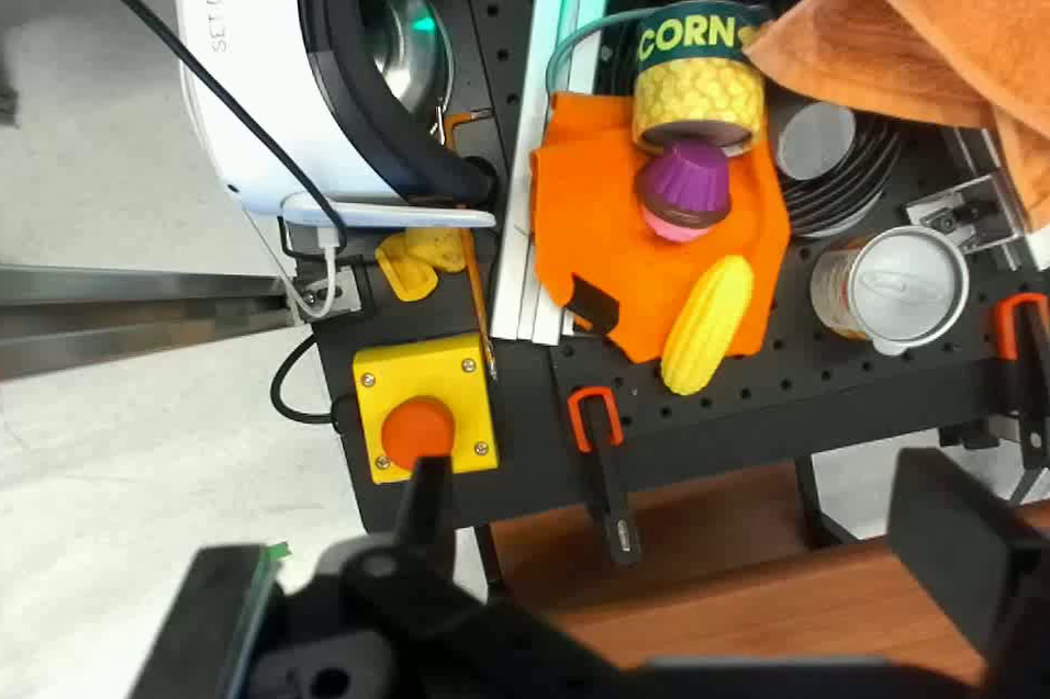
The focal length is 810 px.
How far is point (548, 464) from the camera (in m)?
0.524
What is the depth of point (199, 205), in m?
1.270
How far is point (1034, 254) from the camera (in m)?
0.495
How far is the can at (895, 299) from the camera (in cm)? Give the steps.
Actual size ~ 6.6 cm
Edge pixels: (872, 237), (913, 346)
Size in pixels = sqrt((913 - 872)**2 + (346 - 237)**2) = 116 px
Depth = focal length * actual size / size in pixels = 810 * 6.6 / 116 = 46.1 cm
